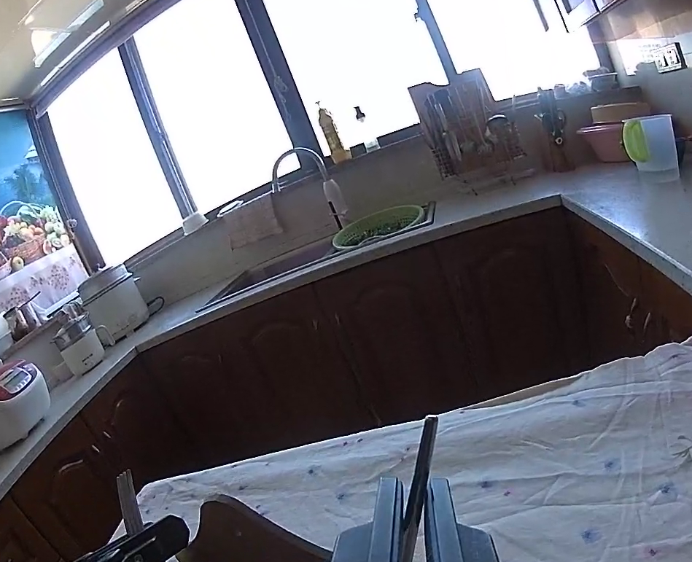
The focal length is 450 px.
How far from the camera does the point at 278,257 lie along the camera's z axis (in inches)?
71.29

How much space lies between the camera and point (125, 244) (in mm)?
2210

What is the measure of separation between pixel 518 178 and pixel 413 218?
40.0 cm

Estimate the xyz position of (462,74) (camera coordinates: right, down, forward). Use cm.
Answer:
(37.9, -75.2, 144.5)

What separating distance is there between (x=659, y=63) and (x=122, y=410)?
6.949 feet

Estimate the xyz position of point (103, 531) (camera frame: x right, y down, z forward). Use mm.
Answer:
(-743, 670, 1027)

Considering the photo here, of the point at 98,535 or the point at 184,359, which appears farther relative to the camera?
the point at 184,359

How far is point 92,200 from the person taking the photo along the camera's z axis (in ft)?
7.102

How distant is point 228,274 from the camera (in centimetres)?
191.8

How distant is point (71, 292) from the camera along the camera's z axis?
2.030 meters

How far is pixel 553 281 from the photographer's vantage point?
112.5 centimetres

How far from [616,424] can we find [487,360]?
931 millimetres

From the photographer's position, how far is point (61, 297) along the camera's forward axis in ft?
6.412

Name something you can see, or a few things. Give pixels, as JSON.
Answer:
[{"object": "thin metal utensil", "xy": [424, 466]}]

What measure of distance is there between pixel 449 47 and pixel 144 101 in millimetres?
1421

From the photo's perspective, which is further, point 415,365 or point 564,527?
point 415,365

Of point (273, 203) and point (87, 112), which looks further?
point (87, 112)

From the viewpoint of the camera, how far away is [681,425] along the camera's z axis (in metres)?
0.290
